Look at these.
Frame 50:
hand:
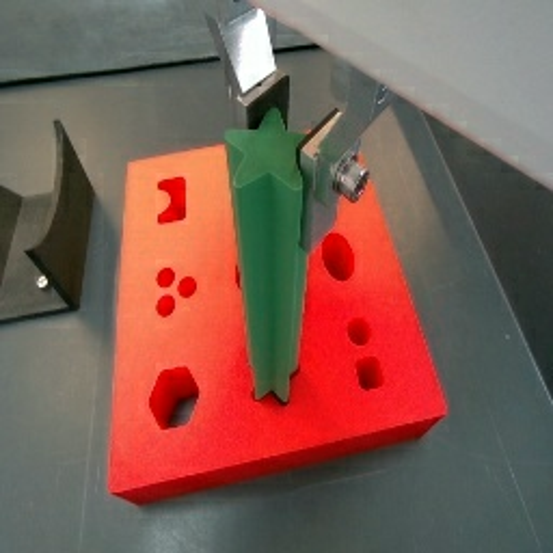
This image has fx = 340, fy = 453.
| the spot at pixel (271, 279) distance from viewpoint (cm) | 16 |
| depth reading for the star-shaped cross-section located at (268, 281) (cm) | 16 |
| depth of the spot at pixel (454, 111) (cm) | 6 |
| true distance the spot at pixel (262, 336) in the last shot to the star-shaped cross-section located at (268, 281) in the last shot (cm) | 4 |
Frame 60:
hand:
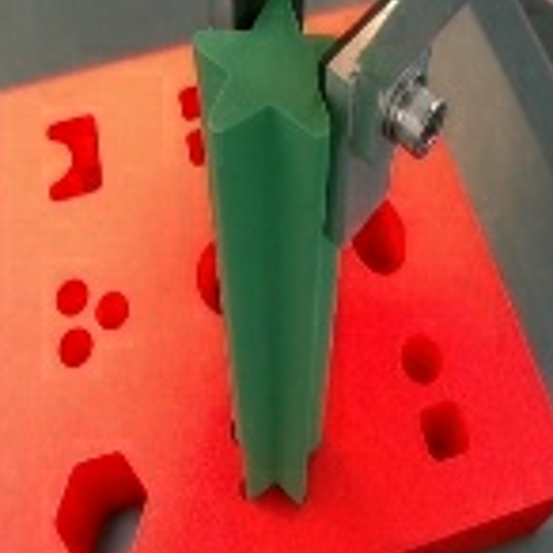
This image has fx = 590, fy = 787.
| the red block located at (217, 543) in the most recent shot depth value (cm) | 22 |
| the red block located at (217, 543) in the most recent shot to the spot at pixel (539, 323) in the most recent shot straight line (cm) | 20 |
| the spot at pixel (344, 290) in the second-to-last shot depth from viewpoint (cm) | 27 |
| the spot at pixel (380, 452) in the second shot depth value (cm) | 24 |
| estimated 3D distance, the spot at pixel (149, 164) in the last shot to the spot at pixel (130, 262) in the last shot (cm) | 5 |
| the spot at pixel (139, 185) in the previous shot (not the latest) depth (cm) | 32 |
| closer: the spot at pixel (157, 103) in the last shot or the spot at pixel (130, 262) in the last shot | spot at pixel (130, 262) in the last shot |
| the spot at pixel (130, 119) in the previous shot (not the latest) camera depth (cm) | 44 |
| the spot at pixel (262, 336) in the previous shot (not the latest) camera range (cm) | 19 |
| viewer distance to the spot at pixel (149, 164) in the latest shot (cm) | 30 |
